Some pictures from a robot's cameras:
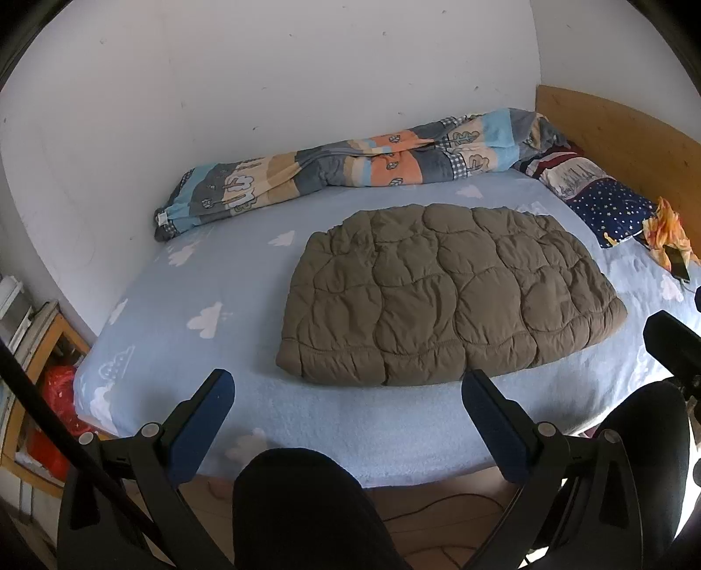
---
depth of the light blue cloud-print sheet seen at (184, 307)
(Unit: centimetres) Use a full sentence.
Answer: From where the picture was taken, the light blue cloud-print sheet seen at (184, 307) is about 57 centimeters away.
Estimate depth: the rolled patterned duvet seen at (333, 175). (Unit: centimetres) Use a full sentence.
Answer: The camera depth at the rolled patterned duvet seen at (333, 175) is 89 centimeters.
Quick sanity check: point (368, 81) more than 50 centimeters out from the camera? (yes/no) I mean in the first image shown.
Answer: Yes
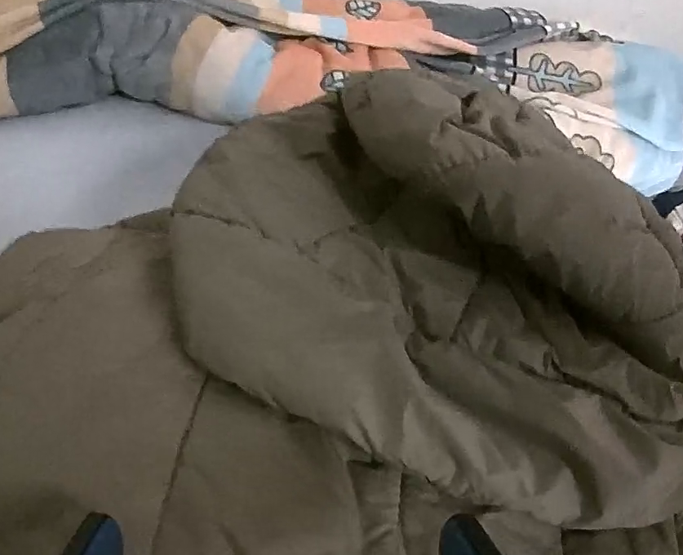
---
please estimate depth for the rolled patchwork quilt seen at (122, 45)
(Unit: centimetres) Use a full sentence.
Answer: Measured from the camera, the rolled patchwork quilt seen at (122, 45) is 45 centimeters away.
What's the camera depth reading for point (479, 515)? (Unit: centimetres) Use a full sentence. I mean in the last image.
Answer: The distance between the lens and point (479, 515) is 15 centimeters.
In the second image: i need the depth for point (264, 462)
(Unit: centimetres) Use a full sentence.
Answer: The z-distance from the camera to point (264, 462) is 14 centimeters.
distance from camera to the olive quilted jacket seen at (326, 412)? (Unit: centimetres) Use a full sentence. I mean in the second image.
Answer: The olive quilted jacket seen at (326, 412) has a depth from the camera of 15 centimeters.
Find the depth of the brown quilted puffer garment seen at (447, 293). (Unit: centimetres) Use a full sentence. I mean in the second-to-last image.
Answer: The range from the camera to the brown quilted puffer garment seen at (447, 293) is 32 centimeters.
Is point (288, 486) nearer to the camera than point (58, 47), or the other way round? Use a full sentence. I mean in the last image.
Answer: Between point (58, 47) and point (288, 486), the one closer to the camera is point (288, 486).
